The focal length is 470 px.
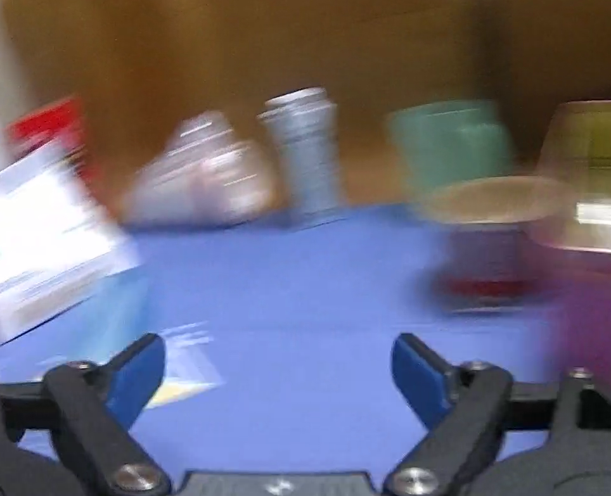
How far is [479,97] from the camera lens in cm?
44.7

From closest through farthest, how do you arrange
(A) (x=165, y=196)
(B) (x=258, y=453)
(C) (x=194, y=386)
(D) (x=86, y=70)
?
(B) (x=258, y=453) → (C) (x=194, y=386) → (A) (x=165, y=196) → (D) (x=86, y=70)

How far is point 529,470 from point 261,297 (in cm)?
28.4

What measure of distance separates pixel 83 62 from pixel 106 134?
12.0 centimetres

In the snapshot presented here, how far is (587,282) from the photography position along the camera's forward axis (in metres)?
0.149

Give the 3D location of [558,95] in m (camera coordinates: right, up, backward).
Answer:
(0.245, 0.142, -0.386)

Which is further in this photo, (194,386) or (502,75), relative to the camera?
(502,75)

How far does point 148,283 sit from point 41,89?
50.1cm

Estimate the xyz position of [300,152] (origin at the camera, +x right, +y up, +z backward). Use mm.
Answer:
(-4, 90, -439)

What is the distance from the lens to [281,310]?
311mm

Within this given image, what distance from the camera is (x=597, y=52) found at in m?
0.352

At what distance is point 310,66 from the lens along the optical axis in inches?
19.92

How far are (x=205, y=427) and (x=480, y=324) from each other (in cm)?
15.4

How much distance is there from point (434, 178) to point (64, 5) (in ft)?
1.928

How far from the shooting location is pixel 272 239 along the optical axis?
0.433 meters

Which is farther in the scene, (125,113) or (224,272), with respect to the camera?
(125,113)

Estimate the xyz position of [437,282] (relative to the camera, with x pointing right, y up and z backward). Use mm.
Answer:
(84, -23, -291)

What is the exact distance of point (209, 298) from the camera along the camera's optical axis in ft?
1.144

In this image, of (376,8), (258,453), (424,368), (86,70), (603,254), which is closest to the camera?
(424,368)

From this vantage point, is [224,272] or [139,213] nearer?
[224,272]

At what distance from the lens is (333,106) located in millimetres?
519

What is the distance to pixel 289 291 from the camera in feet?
1.089

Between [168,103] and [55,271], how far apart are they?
0.316 m
